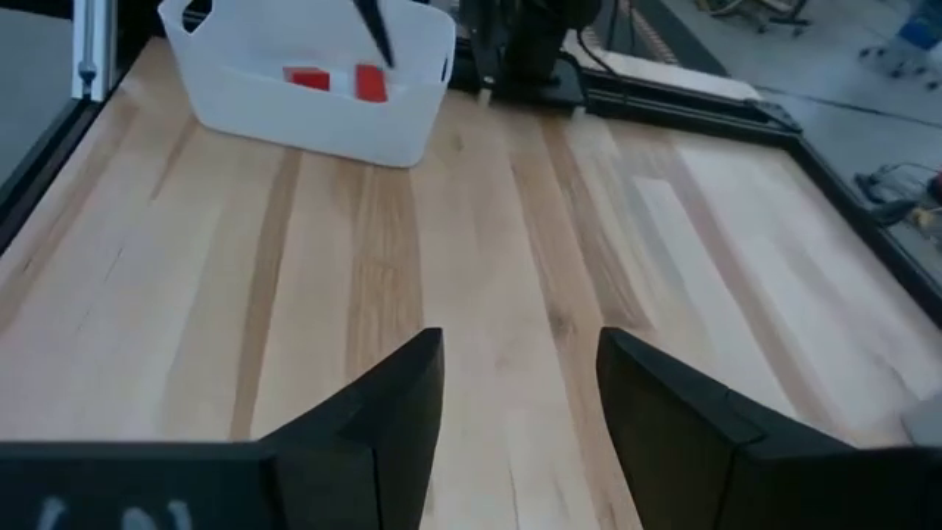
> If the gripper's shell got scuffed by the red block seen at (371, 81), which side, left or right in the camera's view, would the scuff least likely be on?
Right.
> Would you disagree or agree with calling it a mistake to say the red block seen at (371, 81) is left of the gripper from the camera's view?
Disagree.
